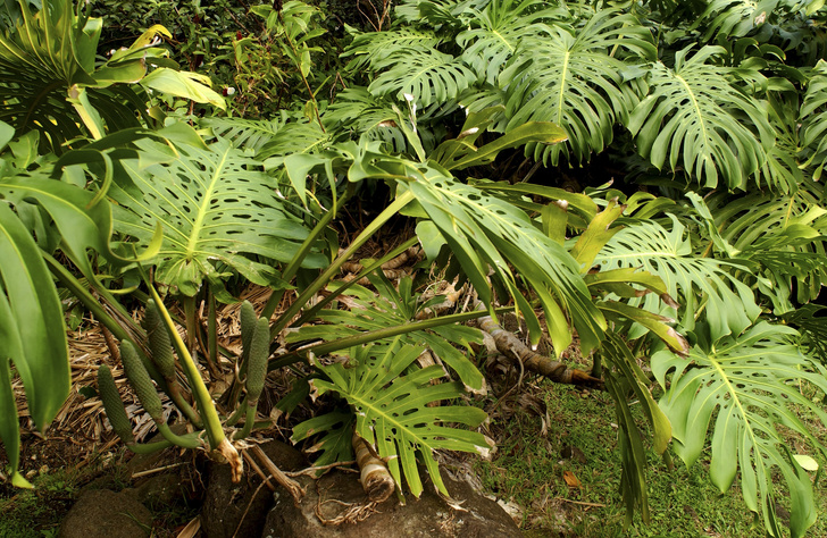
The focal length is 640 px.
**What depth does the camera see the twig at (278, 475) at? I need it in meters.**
1.68

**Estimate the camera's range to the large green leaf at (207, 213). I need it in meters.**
1.77

